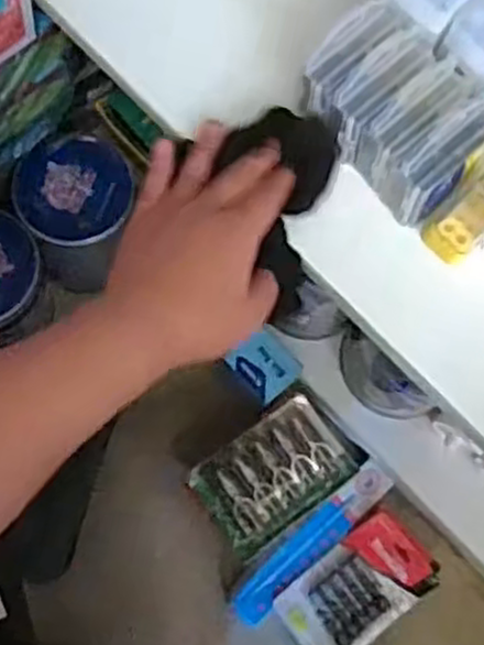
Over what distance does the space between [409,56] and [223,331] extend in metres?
0.22

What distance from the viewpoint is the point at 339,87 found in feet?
1.68

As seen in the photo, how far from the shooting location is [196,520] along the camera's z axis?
2.726ft

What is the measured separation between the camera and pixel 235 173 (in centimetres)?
51.8

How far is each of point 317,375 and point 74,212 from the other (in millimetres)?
302

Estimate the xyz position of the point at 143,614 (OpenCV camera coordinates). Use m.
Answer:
(-0.096, 0.280, 0.790)

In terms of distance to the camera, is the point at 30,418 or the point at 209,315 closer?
the point at 30,418

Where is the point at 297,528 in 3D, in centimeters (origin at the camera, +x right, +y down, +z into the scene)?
(5.3, 20.5, 83.1)

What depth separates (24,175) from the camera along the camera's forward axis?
73.3 centimetres

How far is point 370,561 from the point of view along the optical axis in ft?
2.73

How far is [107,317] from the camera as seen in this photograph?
451 mm

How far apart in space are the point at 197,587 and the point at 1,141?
465mm

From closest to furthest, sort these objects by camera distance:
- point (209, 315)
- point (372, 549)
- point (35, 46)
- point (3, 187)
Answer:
point (209, 315) < point (35, 46) < point (3, 187) < point (372, 549)

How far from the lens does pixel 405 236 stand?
55.8cm

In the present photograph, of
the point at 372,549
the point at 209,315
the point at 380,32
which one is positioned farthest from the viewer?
the point at 372,549

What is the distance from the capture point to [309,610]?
818 mm

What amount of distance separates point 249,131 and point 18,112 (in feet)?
0.75

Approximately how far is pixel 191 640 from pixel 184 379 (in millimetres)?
252

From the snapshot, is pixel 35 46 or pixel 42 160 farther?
pixel 42 160

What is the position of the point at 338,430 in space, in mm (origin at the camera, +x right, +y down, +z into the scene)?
(97, 110, 854)

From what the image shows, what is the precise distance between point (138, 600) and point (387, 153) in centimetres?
50.4

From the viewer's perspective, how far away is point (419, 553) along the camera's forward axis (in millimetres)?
835
